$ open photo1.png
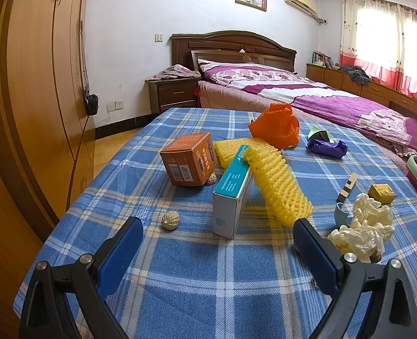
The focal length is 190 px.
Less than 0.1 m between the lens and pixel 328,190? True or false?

false

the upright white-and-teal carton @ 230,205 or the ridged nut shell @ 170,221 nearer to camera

The upright white-and-teal carton is in front.

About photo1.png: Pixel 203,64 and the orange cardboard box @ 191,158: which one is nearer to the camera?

The orange cardboard box @ 191,158 is closest.

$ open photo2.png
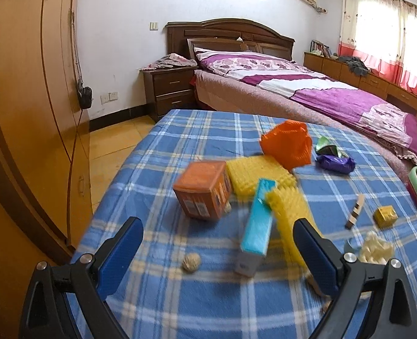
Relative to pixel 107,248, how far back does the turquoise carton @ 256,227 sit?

by 0.065 m

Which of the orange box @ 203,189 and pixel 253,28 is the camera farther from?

Pixel 253,28 is more distant.

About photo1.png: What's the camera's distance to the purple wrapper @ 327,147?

0.273 m.

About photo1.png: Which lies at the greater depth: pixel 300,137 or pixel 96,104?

Farther: pixel 96,104

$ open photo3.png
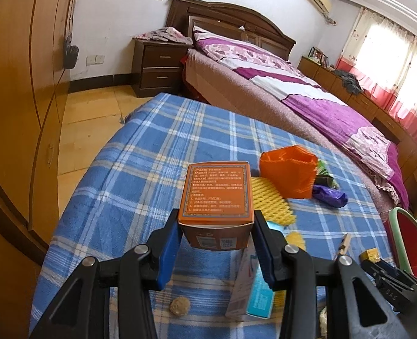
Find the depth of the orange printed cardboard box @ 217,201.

Its depth is about 0.109 m.

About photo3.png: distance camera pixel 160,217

Estimated at 0.189 m.

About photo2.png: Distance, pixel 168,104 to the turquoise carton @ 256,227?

1.653 m

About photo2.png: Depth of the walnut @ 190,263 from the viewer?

Roughly 0.155 m from the viewpoint.

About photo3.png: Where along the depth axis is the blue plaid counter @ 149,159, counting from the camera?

The blue plaid counter @ 149,159 sits about 0.240 m away.

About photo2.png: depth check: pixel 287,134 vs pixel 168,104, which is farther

Pixel 168,104.

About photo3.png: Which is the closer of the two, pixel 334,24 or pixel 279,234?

The closer one is pixel 279,234.

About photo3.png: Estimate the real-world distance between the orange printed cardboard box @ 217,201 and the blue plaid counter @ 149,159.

Roughly 0.159 m.

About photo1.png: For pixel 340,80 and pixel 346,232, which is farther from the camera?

Probably pixel 340,80.

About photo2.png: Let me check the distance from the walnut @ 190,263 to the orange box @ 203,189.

roughly 0.071 m

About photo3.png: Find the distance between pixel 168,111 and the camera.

It's about 0.340 m away.

